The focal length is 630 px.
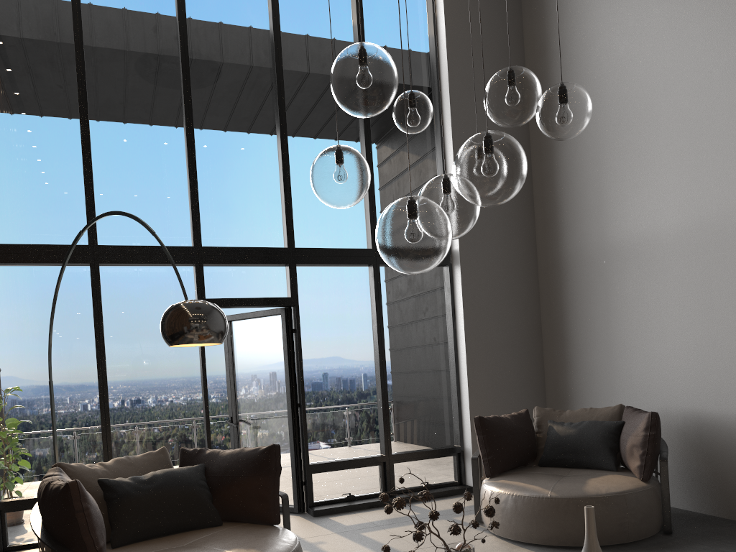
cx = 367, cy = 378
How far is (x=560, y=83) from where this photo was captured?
212 cm

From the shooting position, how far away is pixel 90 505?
305cm

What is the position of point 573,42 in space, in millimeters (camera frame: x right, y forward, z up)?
(1972, 6045, 3232)

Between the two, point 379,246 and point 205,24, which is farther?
point 205,24

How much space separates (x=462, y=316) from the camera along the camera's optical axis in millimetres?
6424

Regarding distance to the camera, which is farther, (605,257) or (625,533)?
(605,257)

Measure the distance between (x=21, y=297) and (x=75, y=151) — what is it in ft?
4.33

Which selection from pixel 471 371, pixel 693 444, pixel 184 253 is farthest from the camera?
pixel 471 371

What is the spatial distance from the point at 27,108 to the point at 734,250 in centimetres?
569

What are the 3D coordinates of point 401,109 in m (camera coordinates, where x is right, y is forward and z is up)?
(0.13, 2.51, 1.07)

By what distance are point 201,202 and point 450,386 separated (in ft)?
10.0

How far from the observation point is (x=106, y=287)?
17.7 ft

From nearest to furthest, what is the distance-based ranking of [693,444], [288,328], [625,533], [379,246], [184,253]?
[379,246] → [625,533] → [693,444] → [184,253] → [288,328]

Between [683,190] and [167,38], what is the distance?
461 cm

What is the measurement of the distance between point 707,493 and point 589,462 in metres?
0.96

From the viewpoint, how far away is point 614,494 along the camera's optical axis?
431 cm

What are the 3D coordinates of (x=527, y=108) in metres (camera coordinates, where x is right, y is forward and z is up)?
(0.60, 2.37, 1.01)

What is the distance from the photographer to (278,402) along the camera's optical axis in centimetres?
611

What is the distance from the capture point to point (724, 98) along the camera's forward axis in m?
4.63

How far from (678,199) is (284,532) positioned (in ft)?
13.2

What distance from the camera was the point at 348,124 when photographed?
6254 mm

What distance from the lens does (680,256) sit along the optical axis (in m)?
5.07

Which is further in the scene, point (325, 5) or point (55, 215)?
point (325, 5)
